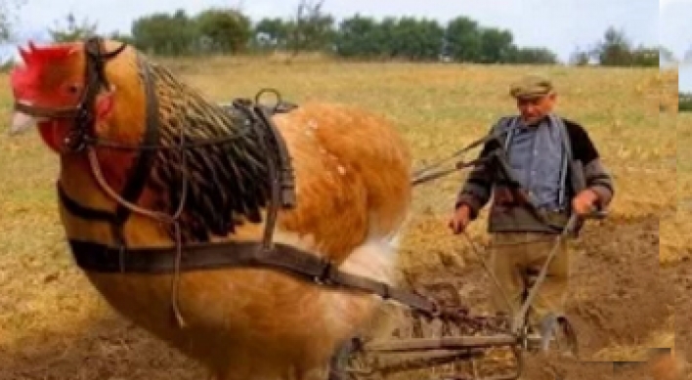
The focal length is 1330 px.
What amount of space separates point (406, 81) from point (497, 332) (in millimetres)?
20195

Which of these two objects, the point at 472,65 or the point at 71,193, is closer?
the point at 71,193

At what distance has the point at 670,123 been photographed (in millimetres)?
16344

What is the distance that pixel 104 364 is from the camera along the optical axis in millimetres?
7840

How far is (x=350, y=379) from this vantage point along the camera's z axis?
624 cm

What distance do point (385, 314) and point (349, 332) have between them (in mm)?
544

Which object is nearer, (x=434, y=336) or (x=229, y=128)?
(x=229, y=128)

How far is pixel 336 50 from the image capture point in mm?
34594

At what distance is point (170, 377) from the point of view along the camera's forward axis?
758 cm

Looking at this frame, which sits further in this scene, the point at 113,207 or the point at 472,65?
the point at 472,65

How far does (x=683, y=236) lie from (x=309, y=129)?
631cm

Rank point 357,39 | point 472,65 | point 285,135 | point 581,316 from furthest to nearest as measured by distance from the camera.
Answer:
point 357,39
point 472,65
point 581,316
point 285,135

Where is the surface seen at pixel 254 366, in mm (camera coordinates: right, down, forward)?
(-343, 663, 5004)

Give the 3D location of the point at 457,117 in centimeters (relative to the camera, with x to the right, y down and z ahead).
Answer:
(168, -109, 2009)

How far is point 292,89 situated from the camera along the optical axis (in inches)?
838

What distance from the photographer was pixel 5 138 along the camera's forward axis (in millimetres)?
17891

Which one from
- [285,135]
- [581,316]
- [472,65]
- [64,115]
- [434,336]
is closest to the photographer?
[64,115]

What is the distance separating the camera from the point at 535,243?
687 centimetres

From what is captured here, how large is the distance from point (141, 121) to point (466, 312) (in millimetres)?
2392

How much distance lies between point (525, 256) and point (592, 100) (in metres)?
15.5

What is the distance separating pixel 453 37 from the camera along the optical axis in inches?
1553

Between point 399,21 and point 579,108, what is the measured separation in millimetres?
18951

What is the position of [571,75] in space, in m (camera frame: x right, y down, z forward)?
(4.55, -2.31, 26.97)
